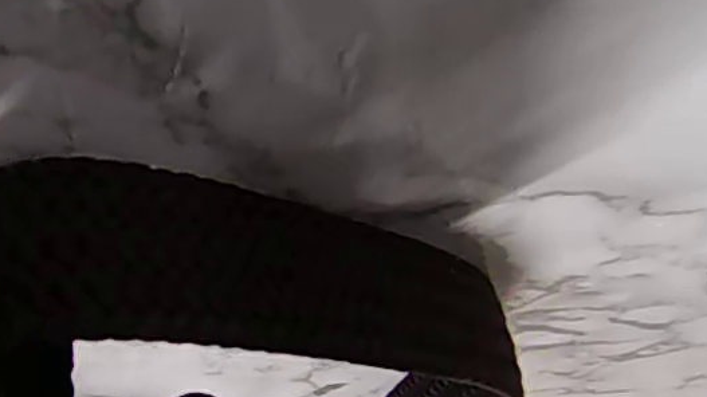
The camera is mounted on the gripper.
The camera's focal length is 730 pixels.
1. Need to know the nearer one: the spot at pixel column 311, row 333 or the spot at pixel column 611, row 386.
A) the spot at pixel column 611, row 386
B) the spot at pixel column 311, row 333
B)
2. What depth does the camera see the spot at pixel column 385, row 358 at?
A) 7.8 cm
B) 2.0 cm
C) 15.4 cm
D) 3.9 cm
C)
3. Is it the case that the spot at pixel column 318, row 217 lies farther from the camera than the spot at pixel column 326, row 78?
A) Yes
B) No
A)
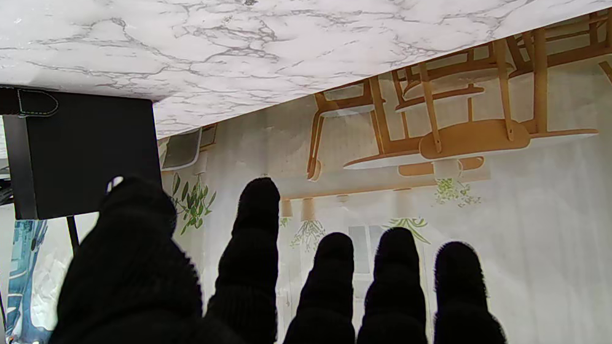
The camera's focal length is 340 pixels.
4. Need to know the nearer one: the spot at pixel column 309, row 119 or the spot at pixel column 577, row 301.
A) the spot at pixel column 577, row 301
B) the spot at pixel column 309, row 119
A)
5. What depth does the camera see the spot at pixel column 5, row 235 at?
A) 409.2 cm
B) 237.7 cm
B)
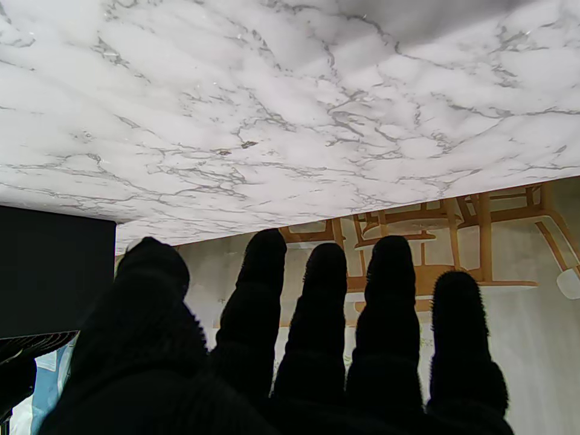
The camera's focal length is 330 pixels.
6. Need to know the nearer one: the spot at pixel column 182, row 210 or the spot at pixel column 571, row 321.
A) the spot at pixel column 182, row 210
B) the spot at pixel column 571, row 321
A)
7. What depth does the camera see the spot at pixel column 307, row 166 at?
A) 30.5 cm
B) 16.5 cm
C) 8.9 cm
A)
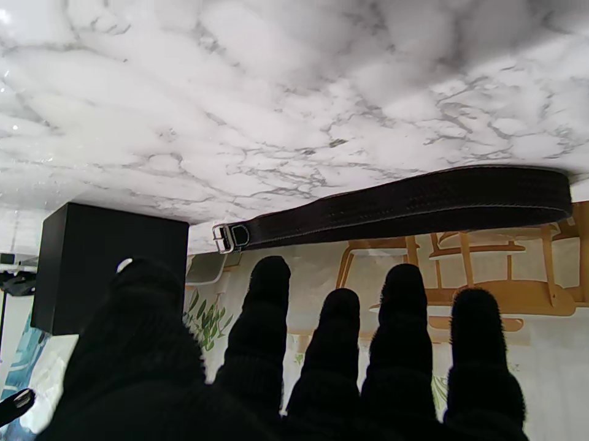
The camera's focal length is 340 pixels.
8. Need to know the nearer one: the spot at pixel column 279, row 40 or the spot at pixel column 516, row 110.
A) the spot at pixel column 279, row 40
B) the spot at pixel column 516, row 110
A)
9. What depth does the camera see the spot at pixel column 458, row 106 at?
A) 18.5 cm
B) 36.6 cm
A)
